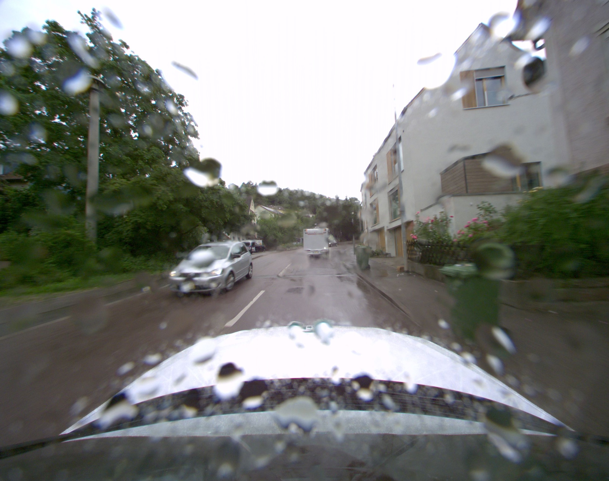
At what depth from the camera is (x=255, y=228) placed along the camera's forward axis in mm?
60039

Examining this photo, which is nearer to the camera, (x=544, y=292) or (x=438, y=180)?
(x=544, y=292)

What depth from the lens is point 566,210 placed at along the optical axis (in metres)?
4.43

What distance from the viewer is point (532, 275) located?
458 centimetres

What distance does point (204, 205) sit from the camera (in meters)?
12.3

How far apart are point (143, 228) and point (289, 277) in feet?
26.4

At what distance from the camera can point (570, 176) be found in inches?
190

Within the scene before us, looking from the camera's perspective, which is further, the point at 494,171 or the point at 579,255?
the point at 494,171

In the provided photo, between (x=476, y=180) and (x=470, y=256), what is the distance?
244 inches

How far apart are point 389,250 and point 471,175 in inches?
343

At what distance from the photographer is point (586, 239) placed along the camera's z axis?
4191 mm

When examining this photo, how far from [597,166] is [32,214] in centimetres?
2897

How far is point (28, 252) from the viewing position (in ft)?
30.6

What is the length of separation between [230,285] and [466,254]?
677 centimetres

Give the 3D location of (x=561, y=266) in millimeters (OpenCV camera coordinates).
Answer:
(4755, 512, 4281)

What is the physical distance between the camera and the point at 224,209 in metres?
13.8

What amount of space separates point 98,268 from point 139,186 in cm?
433

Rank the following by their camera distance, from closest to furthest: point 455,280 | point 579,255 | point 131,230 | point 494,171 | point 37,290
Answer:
point 455,280
point 579,255
point 37,290
point 494,171
point 131,230

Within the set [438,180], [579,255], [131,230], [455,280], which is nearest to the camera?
[455,280]

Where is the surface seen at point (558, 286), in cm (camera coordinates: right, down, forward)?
(472, 88, 431)

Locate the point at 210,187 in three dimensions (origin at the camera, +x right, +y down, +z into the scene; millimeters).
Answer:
(-5755, -2988, 13330)

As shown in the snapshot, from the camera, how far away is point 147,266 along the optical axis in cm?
1133

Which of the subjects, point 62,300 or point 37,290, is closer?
point 62,300
